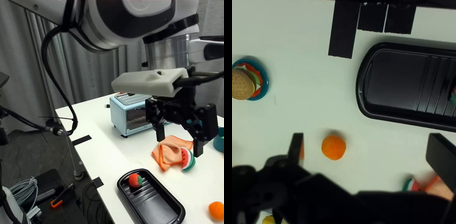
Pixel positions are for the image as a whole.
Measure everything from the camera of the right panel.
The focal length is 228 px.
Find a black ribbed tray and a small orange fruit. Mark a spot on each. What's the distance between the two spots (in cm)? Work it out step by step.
Black ribbed tray: at (396, 81), depth ≈ 46.8 cm
Small orange fruit: at (333, 147), depth ≈ 50.6 cm
Gap in the image plane ≈ 19.0 cm
Depth gap = 50.6 − 46.8 = 3.8 cm
Distance = √(gap in the image plane² + depth gap²) = √(19.0² + 3.8²) = 19.4 cm
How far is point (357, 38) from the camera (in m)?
0.459
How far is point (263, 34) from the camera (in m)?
0.495
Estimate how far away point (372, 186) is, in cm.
56.3
